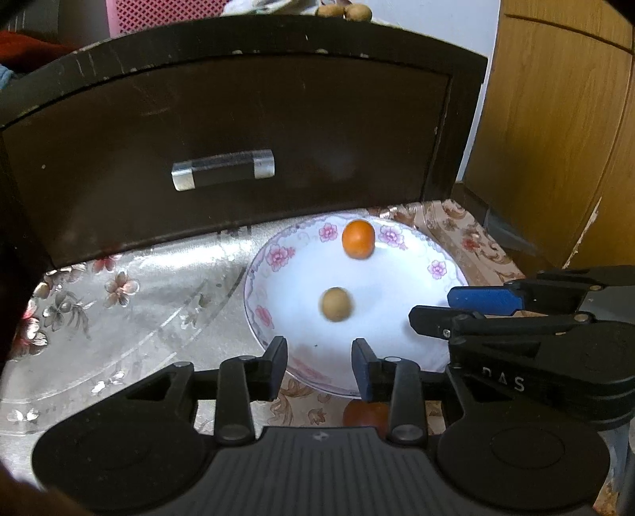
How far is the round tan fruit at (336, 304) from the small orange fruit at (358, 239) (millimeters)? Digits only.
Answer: 69
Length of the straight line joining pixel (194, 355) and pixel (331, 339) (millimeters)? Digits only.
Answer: 110
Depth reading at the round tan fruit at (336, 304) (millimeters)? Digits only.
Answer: 230
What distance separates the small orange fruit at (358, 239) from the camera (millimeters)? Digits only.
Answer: 264
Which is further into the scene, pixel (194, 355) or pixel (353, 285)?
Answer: pixel (353, 285)
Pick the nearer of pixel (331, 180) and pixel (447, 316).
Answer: pixel (447, 316)
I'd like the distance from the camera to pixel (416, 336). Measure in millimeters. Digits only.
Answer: 225
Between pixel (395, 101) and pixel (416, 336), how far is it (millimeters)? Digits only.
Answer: 220
